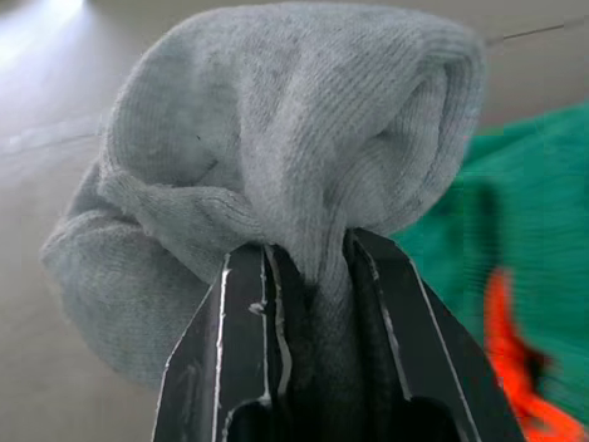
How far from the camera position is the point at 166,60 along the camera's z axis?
112mm

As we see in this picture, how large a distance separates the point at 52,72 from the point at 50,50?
0.123ft

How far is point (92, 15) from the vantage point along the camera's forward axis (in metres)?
0.445

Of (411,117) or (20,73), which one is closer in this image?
(411,117)

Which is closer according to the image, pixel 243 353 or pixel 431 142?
pixel 243 353

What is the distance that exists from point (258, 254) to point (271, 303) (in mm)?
12

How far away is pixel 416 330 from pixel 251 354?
0.022 metres

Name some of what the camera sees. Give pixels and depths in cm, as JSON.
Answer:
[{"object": "light grey socks", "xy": [275, 147], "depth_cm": 8.4}]

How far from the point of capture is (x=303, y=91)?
8.2 centimetres

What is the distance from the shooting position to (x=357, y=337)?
0.246 feet

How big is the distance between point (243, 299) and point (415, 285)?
25 mm

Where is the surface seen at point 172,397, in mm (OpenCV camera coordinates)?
(-15, 22, 61)

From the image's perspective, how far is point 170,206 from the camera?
0.315 feet

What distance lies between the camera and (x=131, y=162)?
10.7 centimetres

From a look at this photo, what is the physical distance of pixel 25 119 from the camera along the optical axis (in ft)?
1.275

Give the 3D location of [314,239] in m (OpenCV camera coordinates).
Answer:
(0.003, 0.003, 0.081)

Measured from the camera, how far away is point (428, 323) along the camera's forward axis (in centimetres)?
6.8

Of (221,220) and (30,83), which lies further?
(30,83)
